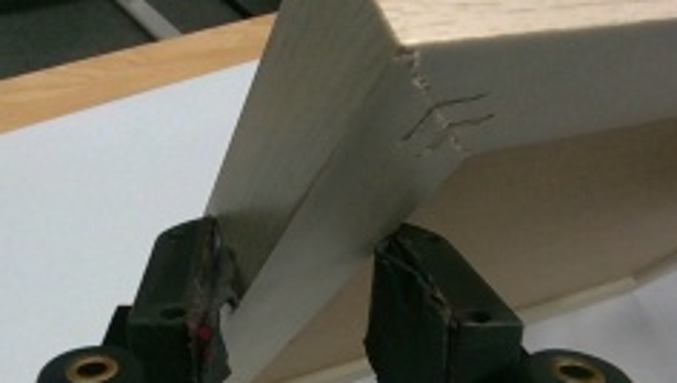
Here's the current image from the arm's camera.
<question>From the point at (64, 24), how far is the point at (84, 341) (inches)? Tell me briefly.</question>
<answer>Looks like 67.3 inches.</answer>
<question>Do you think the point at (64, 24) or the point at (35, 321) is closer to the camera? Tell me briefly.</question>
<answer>The point at (35, 321).</answer>
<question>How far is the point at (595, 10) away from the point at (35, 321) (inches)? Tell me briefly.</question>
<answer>My estimate is 9.1 inches.</answer>
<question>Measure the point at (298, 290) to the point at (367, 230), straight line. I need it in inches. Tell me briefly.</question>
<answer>About 1.3 inches, straight-line.</answer>
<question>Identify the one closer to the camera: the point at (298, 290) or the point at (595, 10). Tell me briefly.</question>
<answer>It's the point at (595, 10).</answer>
